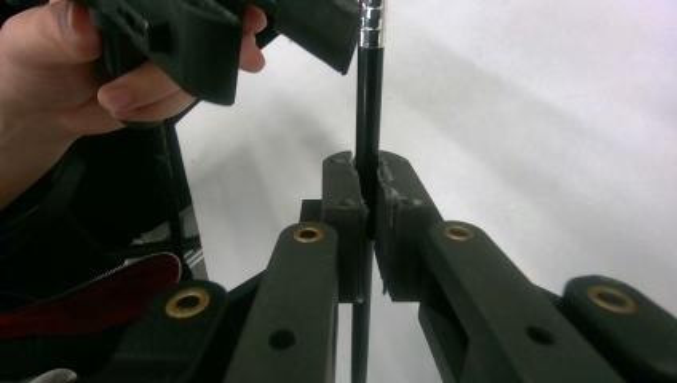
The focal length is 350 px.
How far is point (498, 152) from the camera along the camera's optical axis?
18.8 cm

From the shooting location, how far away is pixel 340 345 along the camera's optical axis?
17.3 centimetres

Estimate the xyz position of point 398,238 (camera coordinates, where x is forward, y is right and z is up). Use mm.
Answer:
(81, 14, -11)

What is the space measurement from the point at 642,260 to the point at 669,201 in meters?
0.03

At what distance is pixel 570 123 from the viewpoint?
6.95 inches

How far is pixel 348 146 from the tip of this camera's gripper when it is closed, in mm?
141

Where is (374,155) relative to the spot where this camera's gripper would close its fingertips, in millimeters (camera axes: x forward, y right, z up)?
(-11, 2, 17)

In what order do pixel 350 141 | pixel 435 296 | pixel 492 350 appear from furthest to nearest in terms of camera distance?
pixel 350 141 > pixel 435 296 > pixel 492 350

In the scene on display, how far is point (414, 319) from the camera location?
0.16m

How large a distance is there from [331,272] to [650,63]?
8.21 inches

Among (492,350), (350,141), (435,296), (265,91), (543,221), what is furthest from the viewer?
(265,91)

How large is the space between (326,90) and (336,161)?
0.674 feet

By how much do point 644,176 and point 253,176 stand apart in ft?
0.80

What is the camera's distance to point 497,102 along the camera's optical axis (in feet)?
0.68

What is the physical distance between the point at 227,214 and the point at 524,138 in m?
0.21

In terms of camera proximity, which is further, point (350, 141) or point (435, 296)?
point (350, 141)

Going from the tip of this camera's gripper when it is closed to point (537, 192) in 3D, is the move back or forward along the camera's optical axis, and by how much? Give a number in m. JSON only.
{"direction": "forward", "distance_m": 0.054}

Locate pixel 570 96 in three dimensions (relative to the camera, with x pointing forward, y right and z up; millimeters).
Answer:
(185, 125, 51)

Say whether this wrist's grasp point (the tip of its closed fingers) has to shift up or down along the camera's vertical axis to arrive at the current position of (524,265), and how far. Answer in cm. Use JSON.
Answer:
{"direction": "down", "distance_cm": 2.6}

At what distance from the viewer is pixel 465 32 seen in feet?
0.83

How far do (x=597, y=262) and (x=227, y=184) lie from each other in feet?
0.85

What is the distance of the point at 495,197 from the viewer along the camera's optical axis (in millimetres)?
175

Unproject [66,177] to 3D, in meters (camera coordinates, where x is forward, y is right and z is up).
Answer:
(0.280, -0.221, 0.011)

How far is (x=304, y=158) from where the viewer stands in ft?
0.87

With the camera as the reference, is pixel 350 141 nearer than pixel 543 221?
No

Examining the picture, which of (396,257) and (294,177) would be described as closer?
(396,257)

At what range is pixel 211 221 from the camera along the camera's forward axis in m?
0.28
